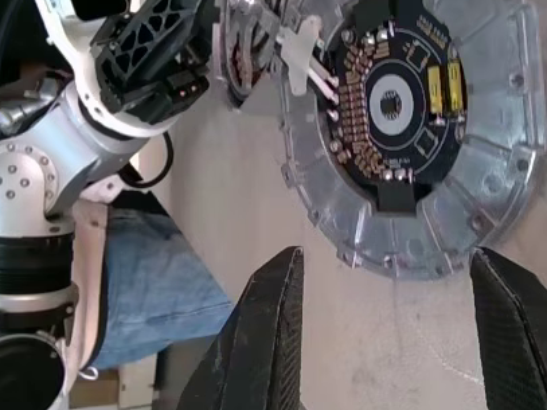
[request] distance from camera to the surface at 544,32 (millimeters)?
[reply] Approximately 111 mm
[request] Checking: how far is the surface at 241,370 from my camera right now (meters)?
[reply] Approximately 0.071 m
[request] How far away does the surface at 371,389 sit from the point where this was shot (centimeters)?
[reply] Approximately 18.3 cm
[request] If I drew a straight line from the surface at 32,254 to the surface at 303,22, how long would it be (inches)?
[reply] Approximately 9.9 in
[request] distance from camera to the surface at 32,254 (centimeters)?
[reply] Approximately 34.3 cm
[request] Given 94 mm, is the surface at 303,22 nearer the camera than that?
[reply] No
